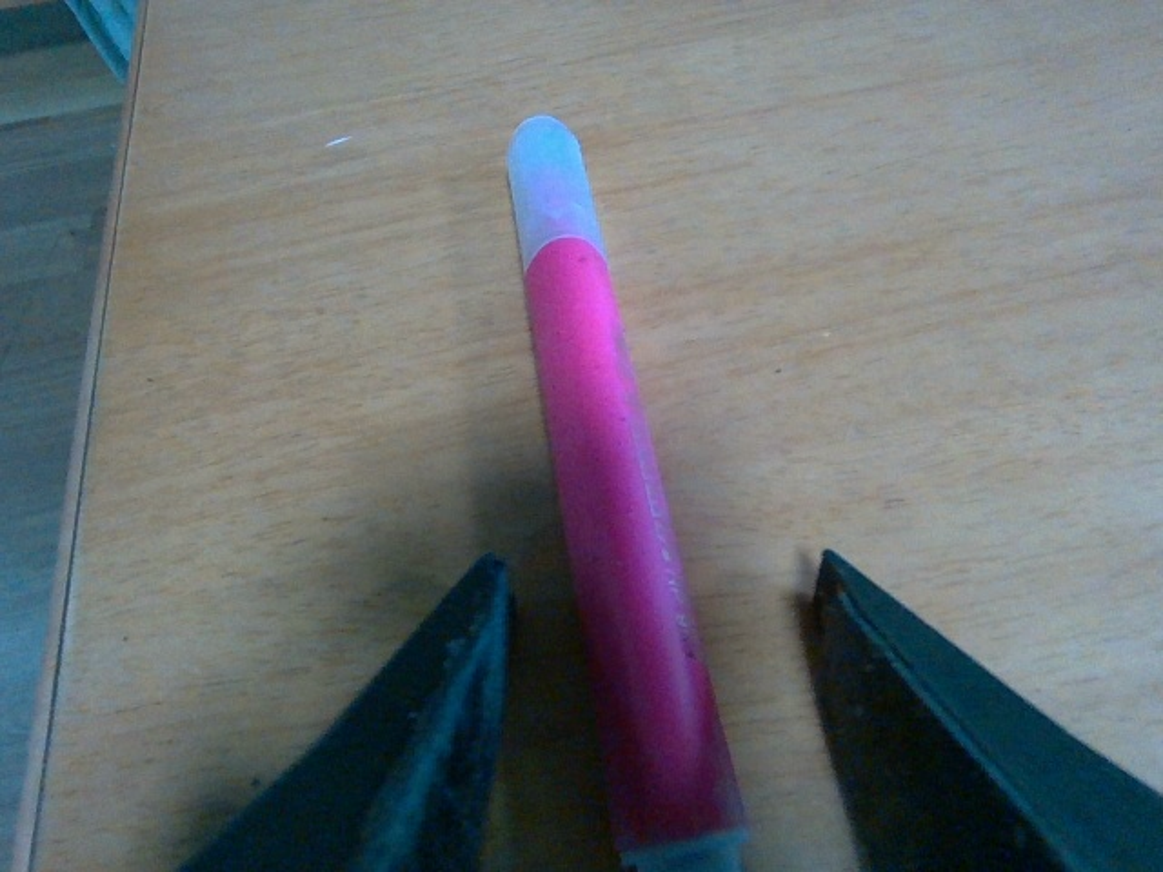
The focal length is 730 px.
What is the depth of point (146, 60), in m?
0.192
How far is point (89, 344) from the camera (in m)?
0.144
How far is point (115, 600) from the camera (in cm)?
11.3
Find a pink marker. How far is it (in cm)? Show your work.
Location: (616, 547)
Endpoints: (560, 508), (662, 488)
Span in the image = sqrt((662 - 560)^2 + (508 - 488)^2) = 104 px
Actual span: about 1.5 cm
Distance = focal length * actual span / span in the image = 730 * 1.5 / 104 = 10.5 cm
